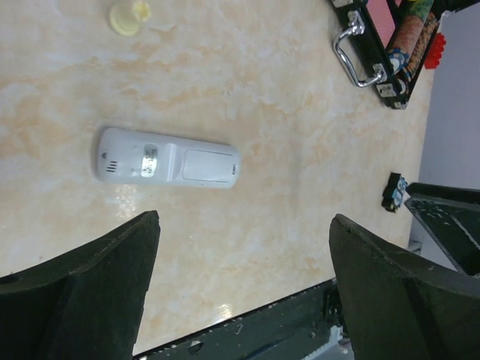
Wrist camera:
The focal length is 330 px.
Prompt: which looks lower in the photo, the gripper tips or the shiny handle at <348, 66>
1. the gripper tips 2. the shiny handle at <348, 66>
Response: 1

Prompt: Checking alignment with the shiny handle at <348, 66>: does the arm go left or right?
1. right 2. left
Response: 1

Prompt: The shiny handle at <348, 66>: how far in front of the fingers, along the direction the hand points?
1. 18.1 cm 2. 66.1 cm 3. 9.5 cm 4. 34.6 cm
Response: 4

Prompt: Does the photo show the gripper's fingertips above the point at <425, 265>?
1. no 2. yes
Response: 2

